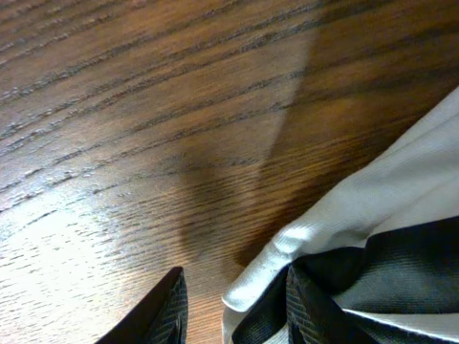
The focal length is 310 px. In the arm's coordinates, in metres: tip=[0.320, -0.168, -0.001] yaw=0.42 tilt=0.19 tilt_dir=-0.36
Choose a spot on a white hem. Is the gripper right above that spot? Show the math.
White hem: pixel (257, 281)
Going straight down, the gripper lands at: (234, 268)
Offset right in the image ≈ 0.007 m
Offset up in the image ≈ -0.001 m
Image right, in the arm's axes = (cos(yaw), sin(yaw)) = (cos(0.42), sin(0.42)) = (0.913, 0.408)
Image up, in the arm's axes = (-sin(yaw), cos(yaw)) = (-0.408, 0.913)
Move = offset right · image right + offset up · image up = 0.007 · (0.913, 0.408) + (-0.001) · (-0.408, 0.913) = (0.007, 0.002) m
Target = tip + move = (0.320, -0.168) + (0.007, 0.002) = (0.327, -0.166) m
Distance to move = √(0.007² + 0.002²) = 0.007 m
Lined up (within 0.02 m)? 0.007 < 0.02, so yes
